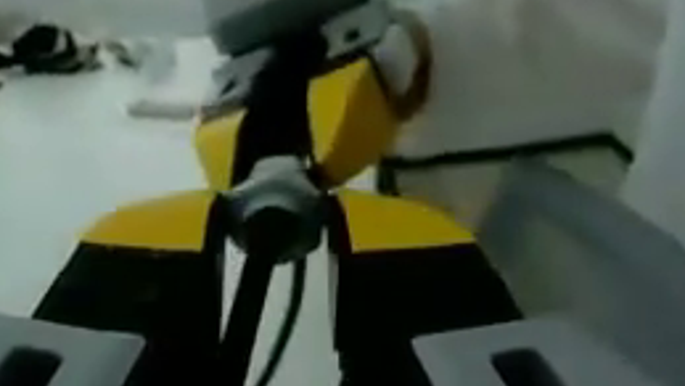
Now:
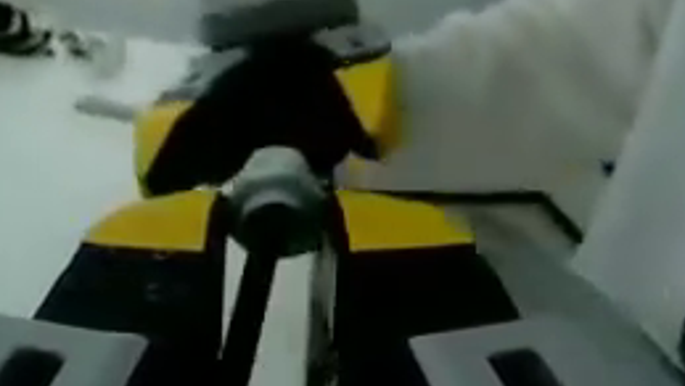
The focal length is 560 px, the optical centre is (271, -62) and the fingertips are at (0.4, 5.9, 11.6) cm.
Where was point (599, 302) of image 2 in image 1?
[647, 232]
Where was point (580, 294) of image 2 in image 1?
[627, 226]
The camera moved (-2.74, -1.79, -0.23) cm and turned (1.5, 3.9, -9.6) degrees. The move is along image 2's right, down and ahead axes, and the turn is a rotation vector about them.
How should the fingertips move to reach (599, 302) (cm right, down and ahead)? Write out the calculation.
Same point in image 1: (647, 232)
Lens distortion: too large to triangulate
Estimated depth ≈ 20.7 cm
Right of the camera ≈ 17.0 cm
Down from the camera ≈ 18.9 cm
Offset = (right, down, depth) − fingertips = (17.0, 18.9, 20.7) − (0.4, 5.9, 11.6) = (16.6, 13.0, 9.1) cm
Would the fingertips close on that exact spot? no
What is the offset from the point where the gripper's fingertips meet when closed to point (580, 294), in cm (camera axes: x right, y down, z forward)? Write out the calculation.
Same point in image 1: (627, 226)
Lens distortion: too large to triangulate
Estimated depth ≈ 21.9 cm
Right of the camera ≈ 16.4 cm
Down from the camera ≈ 18.9 cm
Offset = (right, down, depth) − fingertips = (16.4, 18.9, 21.9) − (0.4, 5.9, 11.6) = (16.0, 13.0, 10.3) cm
Would the fingertips close on that exact spot? no
